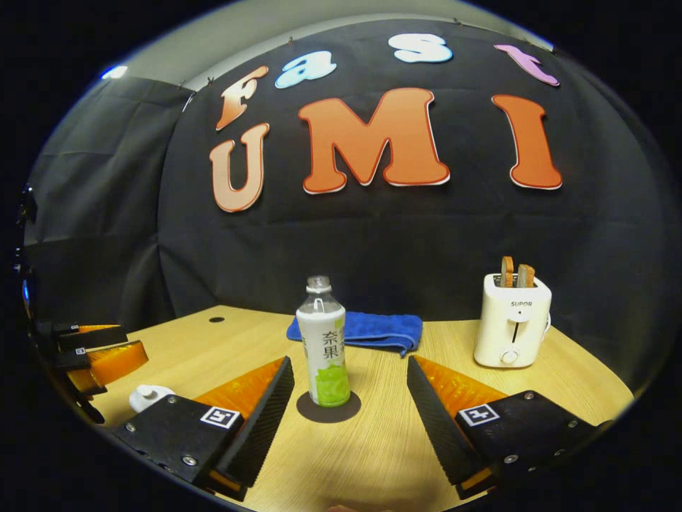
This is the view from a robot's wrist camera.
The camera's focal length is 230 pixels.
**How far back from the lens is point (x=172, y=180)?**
It's roughly 72.1 centimetres from the lens.

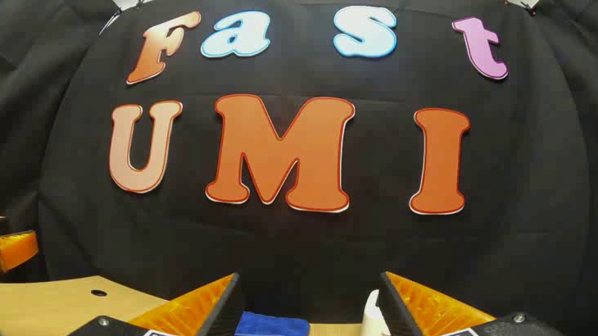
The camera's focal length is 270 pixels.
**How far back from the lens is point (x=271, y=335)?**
It's roughly 46.9 centimetres from the lens.

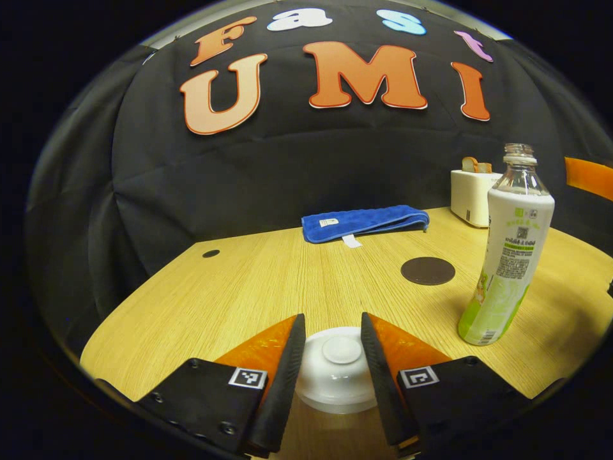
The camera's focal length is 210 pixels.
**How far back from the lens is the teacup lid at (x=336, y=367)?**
It's roughly 9.9 centimetres from the lens.

